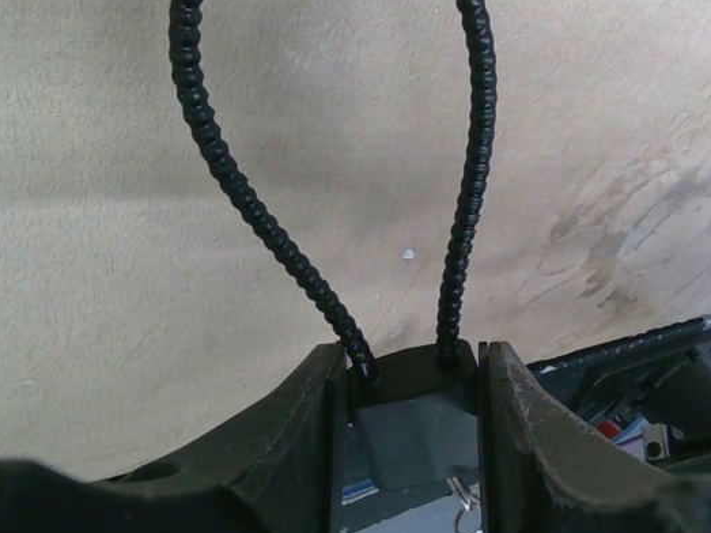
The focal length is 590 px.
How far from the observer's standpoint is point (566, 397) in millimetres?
381

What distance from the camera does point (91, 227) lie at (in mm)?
160

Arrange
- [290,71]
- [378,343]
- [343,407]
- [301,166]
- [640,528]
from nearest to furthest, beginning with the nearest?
[640,528]
[343,407]
[290,71]
[301,166]
[378,343]

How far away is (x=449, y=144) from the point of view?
0.19 meters

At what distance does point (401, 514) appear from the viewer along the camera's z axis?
37.5 cm

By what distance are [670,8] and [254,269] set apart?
0.553 ft

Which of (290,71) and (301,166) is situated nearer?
(290,71)

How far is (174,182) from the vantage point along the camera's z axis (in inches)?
6.32

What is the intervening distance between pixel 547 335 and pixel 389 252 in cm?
14.5

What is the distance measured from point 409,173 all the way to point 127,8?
0.306ft

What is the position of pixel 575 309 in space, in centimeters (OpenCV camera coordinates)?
(12.2, 2.4, 31.1)

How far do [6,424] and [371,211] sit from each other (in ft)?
0.42

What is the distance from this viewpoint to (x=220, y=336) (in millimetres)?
207

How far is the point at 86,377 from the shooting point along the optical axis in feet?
0.64

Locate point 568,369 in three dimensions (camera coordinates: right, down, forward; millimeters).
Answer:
(135, 65, 354)

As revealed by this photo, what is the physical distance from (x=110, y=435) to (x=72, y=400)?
0.03 metres

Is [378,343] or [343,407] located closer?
[343,407]

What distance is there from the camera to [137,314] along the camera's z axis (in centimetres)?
18.6

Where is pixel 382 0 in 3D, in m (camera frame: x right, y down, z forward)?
(0.007, -0.068, 0.147)

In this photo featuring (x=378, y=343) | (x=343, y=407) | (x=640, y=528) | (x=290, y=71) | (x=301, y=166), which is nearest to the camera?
(x=640, y=528)

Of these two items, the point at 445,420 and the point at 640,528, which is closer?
the point at 640,528

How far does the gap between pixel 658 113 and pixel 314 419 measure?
20.2cm

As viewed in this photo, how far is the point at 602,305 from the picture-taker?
1.059 ft
